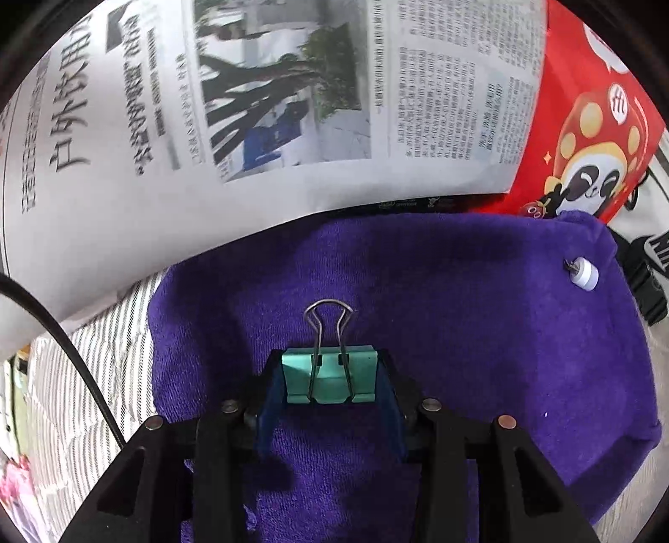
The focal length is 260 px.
What's nearer the camera in this picture, pixel (325, 425) or the purple towel seen at (461, 314)?
1. pixel (325, 425) 2. the purple towel seen at (461, 314)
Answer: 1.
closer to camera: pixel (351, 355) or pixel (313, 241)?
1. pixel (351, 355) 2. pixel (313, 241)
Answer: 1.
Compare the depth of pixel (364, 424) and pixel (326, 101); which is closer to the camera?
1. pixel (364, 424) 2. pixel (326, 101)
Answer: 2.
Range to pixel (147, 255)?
1. 7cm 2. 5cm 3. 9cm
Answer: 1.
What's the range from the camera to pixel (436, 348)?
1. 7cm 2. 13cm 3. 4cm
Answer: 2.
Please determine how far apart pixel (436, 348) and the purple towel seen at (461, 314) are.
1. 3cm 2. 4cm
Answer: 1.
